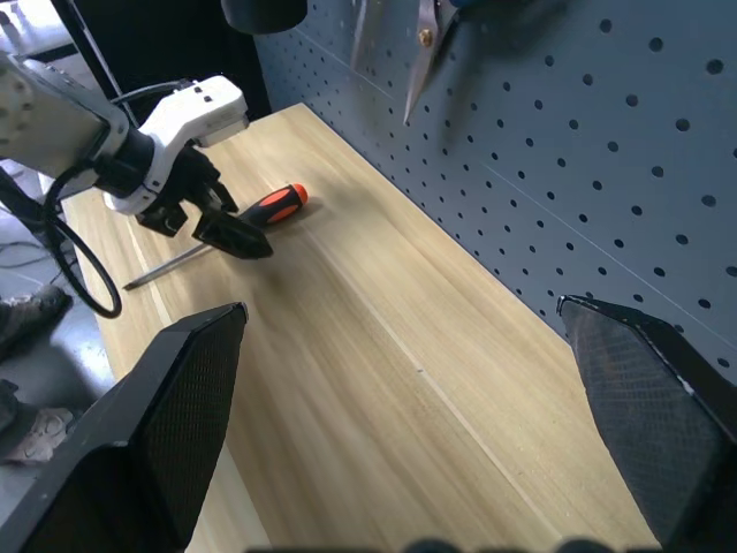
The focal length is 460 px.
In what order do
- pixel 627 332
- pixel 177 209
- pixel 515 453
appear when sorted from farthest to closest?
1. pixel 177 209
2. pixel 515 453
3. pixel 627 332

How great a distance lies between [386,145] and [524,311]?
0.20m

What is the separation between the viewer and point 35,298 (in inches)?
49.64

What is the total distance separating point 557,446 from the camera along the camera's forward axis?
0.28 meters

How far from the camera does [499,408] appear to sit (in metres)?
0.29

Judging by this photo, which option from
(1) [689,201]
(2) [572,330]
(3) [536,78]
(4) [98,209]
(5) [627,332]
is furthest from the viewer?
(4) [98,209]

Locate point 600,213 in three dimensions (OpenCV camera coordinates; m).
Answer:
(0.128, -0.034, 0.240)

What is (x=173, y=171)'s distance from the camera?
0.32 m

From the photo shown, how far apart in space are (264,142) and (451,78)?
277 millimetres

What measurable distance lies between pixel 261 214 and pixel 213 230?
79 mm

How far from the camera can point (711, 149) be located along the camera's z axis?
17.8 centimetres

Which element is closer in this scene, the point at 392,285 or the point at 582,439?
the point at 582,439

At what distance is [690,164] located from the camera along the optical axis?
18.8 centimetres

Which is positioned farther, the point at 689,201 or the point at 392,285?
the point at 392,285

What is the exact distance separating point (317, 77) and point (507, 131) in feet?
0.93

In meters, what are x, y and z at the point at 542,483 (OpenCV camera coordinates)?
(0.107, 0.122, 0.264)

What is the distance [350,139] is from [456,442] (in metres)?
0.33

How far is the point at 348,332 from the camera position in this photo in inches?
13.44

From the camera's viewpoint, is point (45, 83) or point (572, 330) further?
point (45, 83)

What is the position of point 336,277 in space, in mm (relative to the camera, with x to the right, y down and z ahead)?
(-21, 0, 377)

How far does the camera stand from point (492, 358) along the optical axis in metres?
0.32

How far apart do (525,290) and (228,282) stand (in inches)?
9.47

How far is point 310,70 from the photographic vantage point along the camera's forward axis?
491mm
